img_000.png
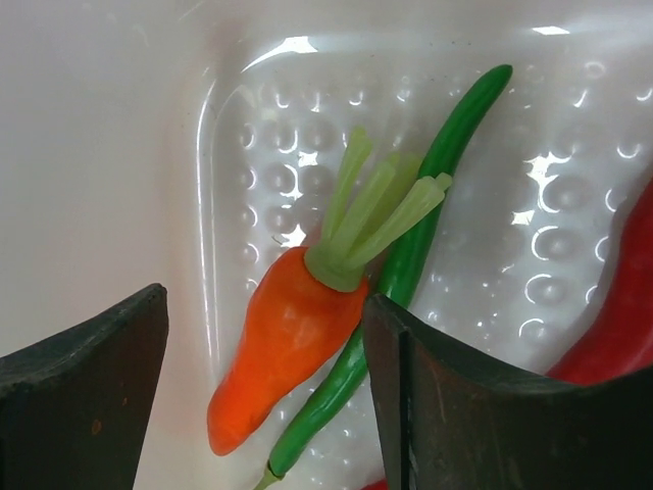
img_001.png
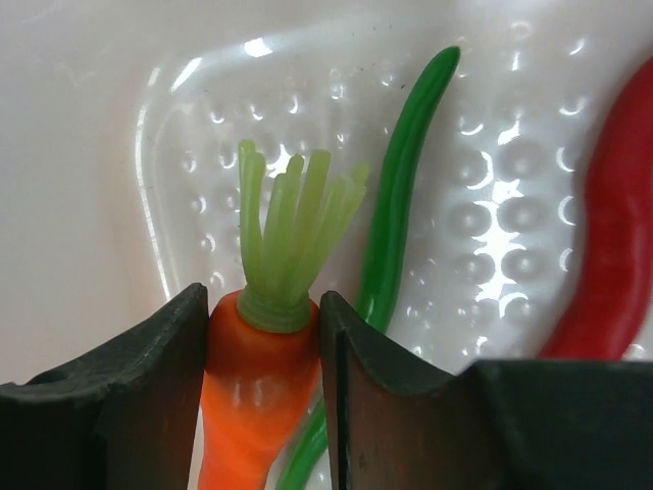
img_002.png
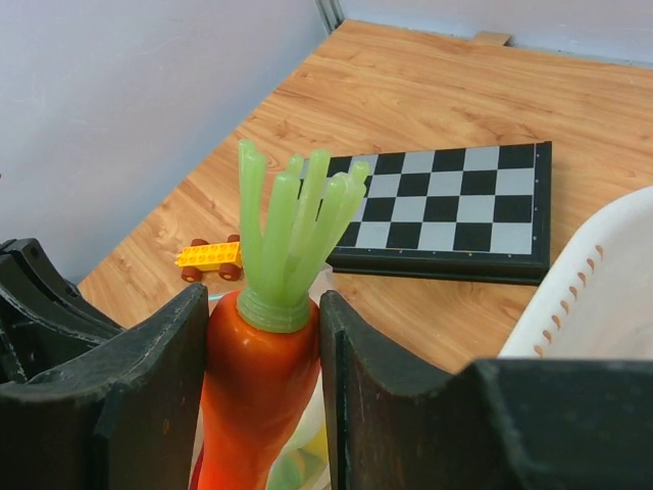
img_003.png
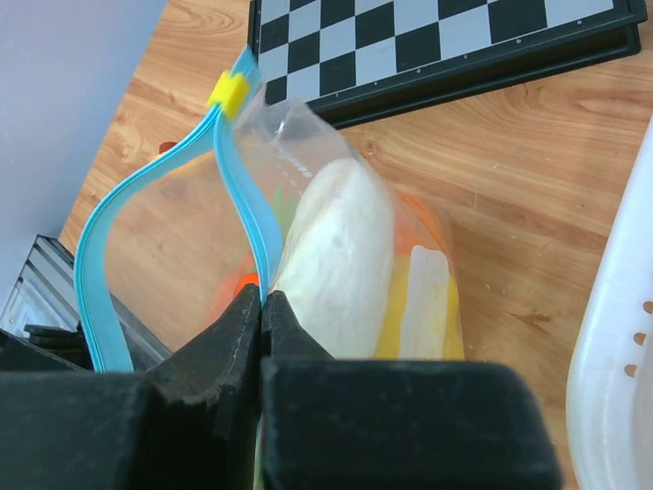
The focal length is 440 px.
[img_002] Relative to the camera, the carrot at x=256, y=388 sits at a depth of 13 cm.
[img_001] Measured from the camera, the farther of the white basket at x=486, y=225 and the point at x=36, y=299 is the point at x=36, y=299.
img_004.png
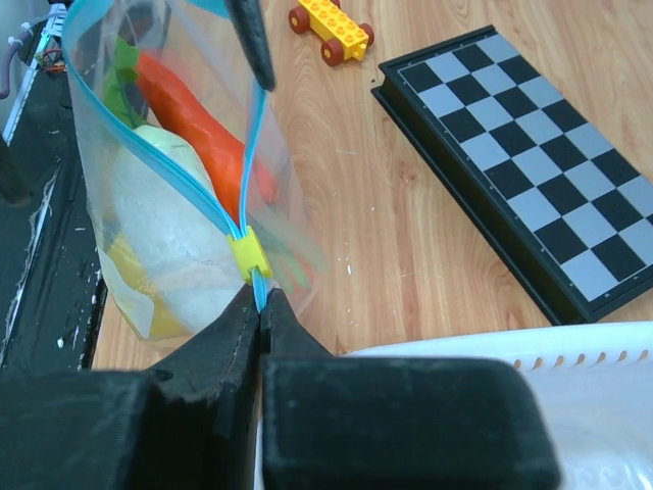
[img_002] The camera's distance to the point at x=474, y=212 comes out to 48 cm.
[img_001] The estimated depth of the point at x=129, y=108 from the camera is 18 cm.
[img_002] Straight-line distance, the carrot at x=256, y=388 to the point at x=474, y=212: 40 cm.
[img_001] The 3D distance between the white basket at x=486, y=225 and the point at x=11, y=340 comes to 26 cm.
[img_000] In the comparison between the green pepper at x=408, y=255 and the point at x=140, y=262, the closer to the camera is the green pepper at x=408, y=255.
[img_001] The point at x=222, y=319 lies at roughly 13 cm from the camera.
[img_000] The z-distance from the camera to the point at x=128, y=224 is 23 cm.
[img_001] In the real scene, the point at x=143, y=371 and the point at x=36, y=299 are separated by 20 cm, point to point.
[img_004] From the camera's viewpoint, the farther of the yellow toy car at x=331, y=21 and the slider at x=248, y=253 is the yellow toy car.
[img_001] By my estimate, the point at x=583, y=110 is 14 cm from the camera.
